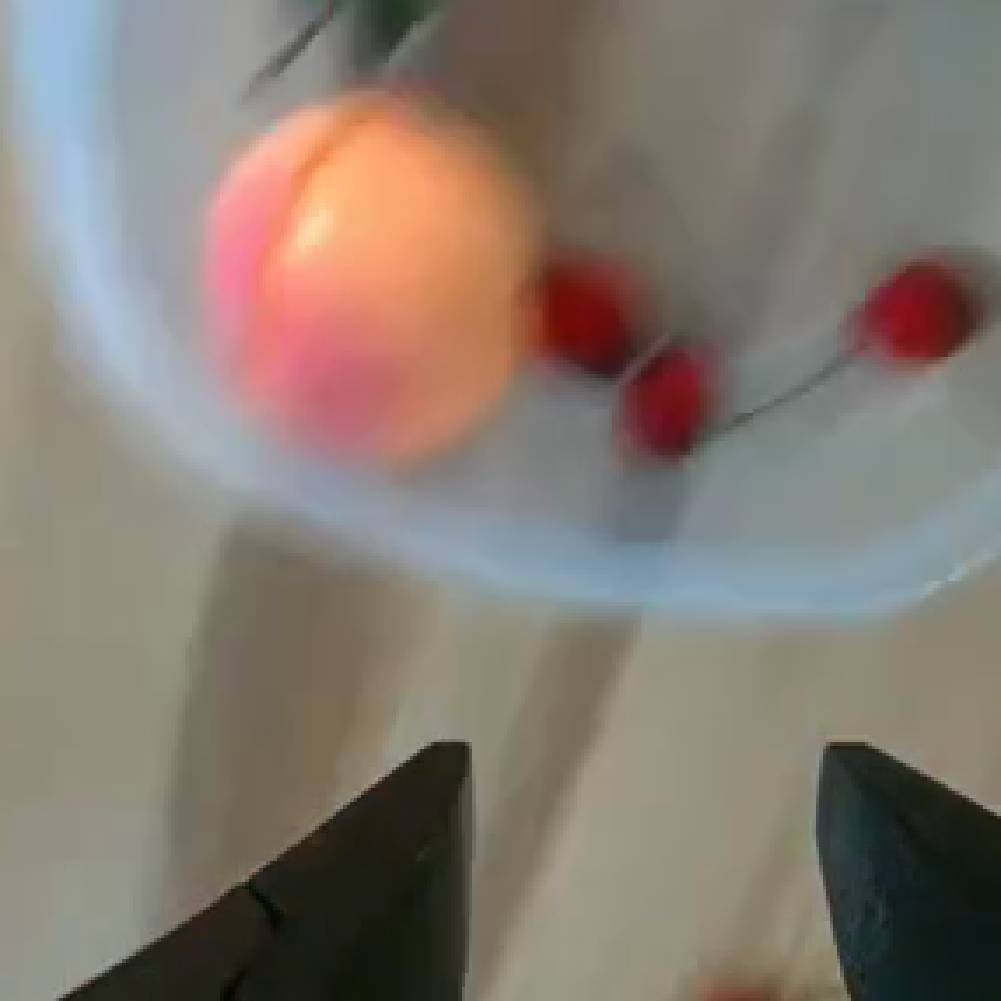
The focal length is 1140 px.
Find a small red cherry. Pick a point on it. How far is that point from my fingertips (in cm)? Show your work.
Where the fingertips would meet: pixel (670, 803), depth ≈ 11.0 cm
Small red cherry: pixel (670, 390), depth ≈ 21.4 cm
Ahead = object depth - fingertip depth = 21.4 - 11.0 = 10.4 cm
Right of the fingertips ≈ 1.0 cm
Down from the fingertips ≈ -6.0 cm
Distance = sqrt(ahead^2 + right^2 + down^2) = sqrt(10.4^2 + 1.0^2 + (-6.0)^2) = 12.0 cm
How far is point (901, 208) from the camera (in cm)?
20.3
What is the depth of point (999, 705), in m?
0.25
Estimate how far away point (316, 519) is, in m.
0.23
